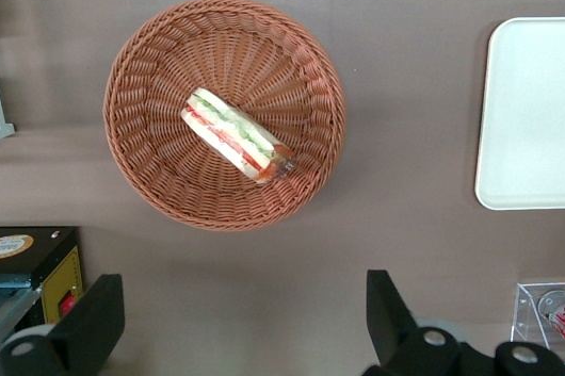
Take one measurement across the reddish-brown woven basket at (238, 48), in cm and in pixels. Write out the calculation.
Physical span ≈ 29.1 cm
Opposite edges: (105, 113), (343, 113)
Span in pixels = 343 - 105 = 238 px
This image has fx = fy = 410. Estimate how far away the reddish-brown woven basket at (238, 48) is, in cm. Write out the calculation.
Distance from the camera = focal length * physical span / span in pixels = 410 * 29.1 / 238 = 50.1 cm
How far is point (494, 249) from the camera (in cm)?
60.7
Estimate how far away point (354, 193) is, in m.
0.59
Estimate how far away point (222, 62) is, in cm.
52.9
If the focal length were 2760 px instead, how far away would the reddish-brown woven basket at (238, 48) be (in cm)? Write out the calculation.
Distance from the camera = focal length * physical span / span in pixels = 2760 * 29.1 / 238 = 337.5 cm
